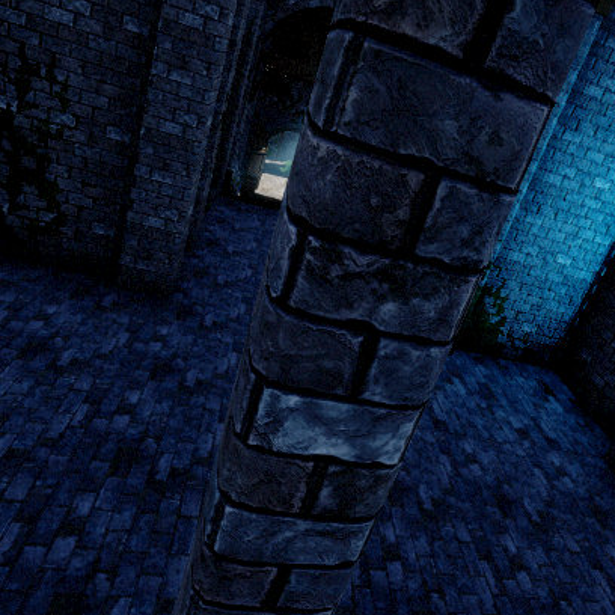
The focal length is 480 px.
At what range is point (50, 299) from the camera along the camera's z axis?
7.57m

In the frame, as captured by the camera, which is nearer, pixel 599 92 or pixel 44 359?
pixel 44 359

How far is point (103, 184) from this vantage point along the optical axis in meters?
7.73

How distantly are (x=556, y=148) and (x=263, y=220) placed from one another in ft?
25.1

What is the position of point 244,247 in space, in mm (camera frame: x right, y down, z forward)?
(-1338, -1386, 11033)

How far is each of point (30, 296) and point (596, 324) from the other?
9.56 m

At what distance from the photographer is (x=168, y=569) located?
15.2 ft

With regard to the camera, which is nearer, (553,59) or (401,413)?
(553,59)

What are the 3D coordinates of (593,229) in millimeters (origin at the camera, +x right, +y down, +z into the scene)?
(5353, -1443, 8279)

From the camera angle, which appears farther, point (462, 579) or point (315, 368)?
point (462, 579)

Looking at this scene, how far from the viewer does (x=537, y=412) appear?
828cm

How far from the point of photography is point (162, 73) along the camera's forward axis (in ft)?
21.9

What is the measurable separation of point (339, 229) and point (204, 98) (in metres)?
6.65

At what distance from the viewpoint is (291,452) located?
52.0 inches

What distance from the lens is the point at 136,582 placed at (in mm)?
4496

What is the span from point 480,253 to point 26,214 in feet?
27.5

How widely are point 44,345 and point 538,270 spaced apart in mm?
7991

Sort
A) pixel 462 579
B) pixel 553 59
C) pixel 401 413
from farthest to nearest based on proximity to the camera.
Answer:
pixel 462 579, pixel 401 413, pixel 553 59

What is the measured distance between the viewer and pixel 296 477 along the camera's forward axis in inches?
53.6

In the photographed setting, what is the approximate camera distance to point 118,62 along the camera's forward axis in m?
6.87

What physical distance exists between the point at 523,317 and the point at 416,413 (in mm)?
8824

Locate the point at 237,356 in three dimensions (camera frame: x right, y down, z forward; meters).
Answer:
(-0.98, 0.68, 7.49)

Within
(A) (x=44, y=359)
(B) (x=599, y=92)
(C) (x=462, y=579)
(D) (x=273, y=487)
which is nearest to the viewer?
(D) (x=273, y=487)
